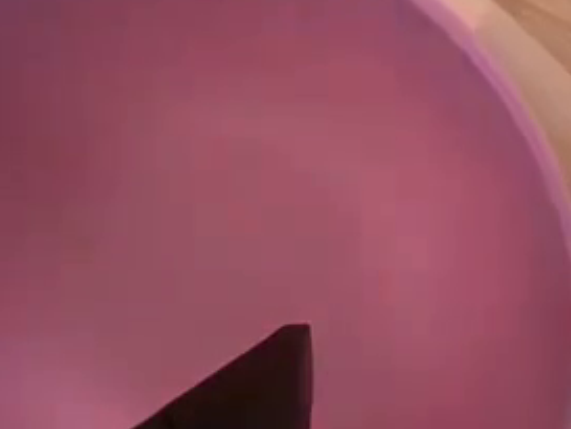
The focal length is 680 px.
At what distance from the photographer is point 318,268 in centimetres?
18.7

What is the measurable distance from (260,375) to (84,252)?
118 millimetres

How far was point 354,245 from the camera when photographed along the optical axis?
0.183m

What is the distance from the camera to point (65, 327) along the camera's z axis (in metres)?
0.192

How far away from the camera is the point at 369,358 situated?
181 mm

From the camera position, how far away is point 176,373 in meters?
0.196

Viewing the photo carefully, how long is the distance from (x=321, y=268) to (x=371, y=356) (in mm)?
28

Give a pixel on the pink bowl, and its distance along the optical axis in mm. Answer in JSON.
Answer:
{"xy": [147, 227], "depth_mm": 191}

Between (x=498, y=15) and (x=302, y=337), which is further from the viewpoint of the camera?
(x=498, y=15)

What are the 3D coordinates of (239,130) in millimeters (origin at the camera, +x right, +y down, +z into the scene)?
(-11, -22, 184)

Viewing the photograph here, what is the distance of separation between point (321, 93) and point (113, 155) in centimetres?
5.7

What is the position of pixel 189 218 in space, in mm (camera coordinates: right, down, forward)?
(-25, 1, 190)

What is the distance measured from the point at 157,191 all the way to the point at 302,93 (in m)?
0.047

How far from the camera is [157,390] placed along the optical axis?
19.6 cm

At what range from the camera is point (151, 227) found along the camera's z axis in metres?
0.191

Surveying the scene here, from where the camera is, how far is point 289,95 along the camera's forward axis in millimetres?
176
